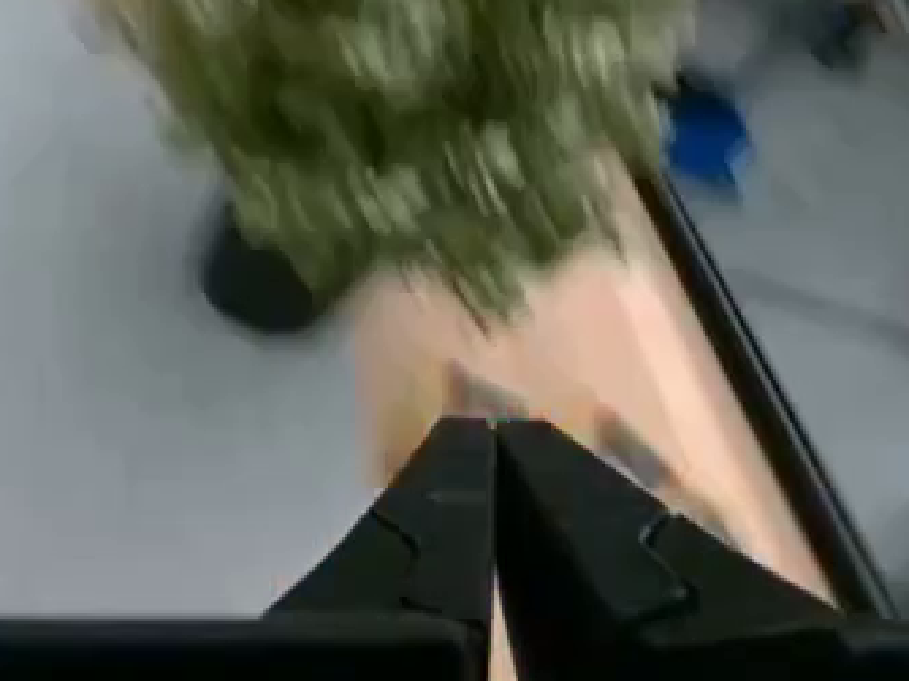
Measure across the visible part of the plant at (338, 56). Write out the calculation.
True span ≈ 15.6 cm
Edge pixels: (142, 56), (677, 56)
Span in the image = 677 - 142 = 535 px
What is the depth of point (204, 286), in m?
0.357
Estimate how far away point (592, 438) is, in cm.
41.3
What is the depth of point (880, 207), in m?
3.726
